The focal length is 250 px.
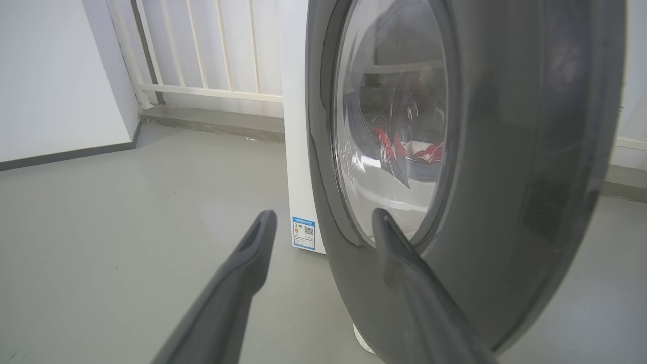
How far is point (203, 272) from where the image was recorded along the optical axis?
655mm

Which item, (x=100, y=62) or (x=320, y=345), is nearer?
(x=320, y=345)

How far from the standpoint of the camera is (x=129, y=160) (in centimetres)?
118.4

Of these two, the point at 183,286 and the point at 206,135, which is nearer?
the point at 183,286

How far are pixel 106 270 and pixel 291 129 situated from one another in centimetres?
64.5

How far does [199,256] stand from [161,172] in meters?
0.584

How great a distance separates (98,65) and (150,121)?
0.430m

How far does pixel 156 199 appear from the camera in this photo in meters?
0.925

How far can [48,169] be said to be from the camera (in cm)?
112.3

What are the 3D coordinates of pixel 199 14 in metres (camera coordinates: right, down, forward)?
(-0.565, -0.743, 1.121)

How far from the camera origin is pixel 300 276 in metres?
0.646

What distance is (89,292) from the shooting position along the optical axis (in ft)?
1.939

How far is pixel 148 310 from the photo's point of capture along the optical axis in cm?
56.0

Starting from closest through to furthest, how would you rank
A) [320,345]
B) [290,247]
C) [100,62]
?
[320,345], [290,247], [100,62]

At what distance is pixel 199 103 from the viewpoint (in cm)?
144.1

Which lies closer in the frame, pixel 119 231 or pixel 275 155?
pixel 119 231

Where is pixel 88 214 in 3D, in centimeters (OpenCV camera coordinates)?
(-82.3, 14.1, 84.6)

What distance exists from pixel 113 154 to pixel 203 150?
1.554 ft

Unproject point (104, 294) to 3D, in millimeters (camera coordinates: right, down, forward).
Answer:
(-538, 296, 589)

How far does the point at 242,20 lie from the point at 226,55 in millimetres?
181

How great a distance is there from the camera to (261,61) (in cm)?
117.5

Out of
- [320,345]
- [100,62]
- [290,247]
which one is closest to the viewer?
[320,345]

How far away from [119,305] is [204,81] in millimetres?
1083
